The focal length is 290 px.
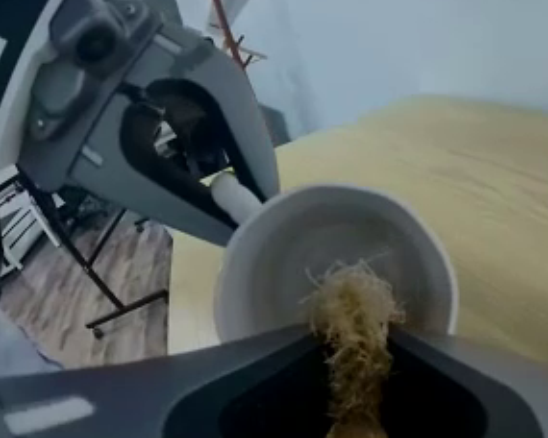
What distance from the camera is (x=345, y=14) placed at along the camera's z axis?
28.94 inches

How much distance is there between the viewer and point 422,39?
516 mm

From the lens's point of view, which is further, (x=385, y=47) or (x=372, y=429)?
(x=385, y=47)

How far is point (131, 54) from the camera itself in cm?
12.8

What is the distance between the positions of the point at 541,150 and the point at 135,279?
216.3 cm

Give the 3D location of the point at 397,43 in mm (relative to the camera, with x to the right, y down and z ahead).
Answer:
(290, -445, 599)

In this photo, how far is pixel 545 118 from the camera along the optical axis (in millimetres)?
304

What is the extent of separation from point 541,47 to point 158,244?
7.782 ft

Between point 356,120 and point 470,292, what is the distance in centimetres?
49.6

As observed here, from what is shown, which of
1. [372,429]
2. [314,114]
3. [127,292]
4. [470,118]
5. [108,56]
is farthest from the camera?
[127,292]

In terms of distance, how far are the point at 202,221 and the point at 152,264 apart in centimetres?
206.4

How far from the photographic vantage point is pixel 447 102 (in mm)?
497

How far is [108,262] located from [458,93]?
102.46 inches

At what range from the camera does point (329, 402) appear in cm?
9.7

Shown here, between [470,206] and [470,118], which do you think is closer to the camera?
[470,206]

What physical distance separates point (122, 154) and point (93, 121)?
22 mm

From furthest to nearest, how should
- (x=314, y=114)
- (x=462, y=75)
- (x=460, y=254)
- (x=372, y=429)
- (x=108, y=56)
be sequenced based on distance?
1. (x=314, y=114)
2. (x=462, y=75)
3. (x=460, y=254)
4. (x=108, y=56)
5. (x=372, y=429)

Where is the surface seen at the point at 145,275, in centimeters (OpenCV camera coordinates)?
(-84.9, 37.4, 194.6)

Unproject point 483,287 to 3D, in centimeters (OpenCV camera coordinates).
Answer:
(15.1, 5.6, 17.7)

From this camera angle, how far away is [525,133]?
0.296 m

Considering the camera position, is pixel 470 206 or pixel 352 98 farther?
pixel 352 98

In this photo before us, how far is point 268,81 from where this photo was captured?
6.153 feet

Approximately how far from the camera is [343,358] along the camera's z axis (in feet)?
0.298
